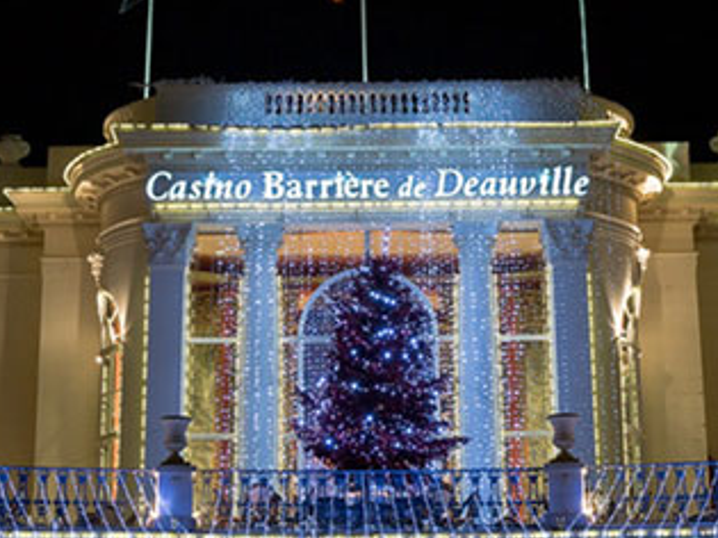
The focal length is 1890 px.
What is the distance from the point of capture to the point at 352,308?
2360 cm

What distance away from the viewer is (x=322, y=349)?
26.7 m

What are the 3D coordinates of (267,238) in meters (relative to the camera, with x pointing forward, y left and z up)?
(25.74, 1.24, 0.42)

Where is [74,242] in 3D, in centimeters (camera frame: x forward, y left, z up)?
(2821, 426, 39)

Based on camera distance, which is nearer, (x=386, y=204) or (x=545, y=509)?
(x=545, y=509)

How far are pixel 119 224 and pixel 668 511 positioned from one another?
10424mm

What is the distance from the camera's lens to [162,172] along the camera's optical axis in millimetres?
25681

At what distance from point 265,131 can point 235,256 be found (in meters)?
2.75

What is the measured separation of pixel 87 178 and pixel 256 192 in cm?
275

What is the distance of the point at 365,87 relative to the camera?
26.1 metres

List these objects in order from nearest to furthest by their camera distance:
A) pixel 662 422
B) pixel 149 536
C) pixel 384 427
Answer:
pixel 149 536 → pixel 384 427 → pixel 662 422

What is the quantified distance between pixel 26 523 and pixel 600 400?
29.3ft

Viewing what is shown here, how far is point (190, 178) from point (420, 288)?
376 centimetres

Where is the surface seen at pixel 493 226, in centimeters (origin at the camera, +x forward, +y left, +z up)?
(2567, -183, 57)

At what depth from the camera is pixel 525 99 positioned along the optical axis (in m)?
25.9

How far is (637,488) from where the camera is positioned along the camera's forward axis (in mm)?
20671

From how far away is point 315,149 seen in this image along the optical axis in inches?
1009

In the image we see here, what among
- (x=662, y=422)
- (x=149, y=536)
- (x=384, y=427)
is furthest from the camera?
(x=662, y=422)

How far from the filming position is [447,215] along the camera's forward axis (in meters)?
25.7

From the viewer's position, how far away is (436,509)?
1939 cm

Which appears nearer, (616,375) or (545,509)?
(545,509)

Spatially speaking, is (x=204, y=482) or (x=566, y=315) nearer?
(x=204, y=482)

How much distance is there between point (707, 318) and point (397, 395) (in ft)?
23.6
